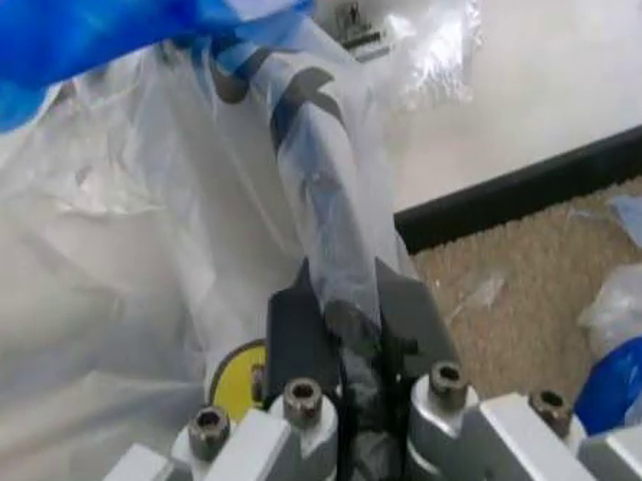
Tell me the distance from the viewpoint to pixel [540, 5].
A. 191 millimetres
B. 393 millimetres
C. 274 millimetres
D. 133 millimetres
B.
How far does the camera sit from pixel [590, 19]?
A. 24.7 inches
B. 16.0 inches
B.
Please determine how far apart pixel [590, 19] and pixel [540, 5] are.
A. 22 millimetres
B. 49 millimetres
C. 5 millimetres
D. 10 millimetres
B.
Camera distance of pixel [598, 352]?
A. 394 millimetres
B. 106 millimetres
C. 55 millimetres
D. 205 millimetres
A.
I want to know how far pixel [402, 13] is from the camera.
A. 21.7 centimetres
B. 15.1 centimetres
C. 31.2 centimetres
C.
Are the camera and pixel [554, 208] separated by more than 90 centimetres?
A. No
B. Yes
A.
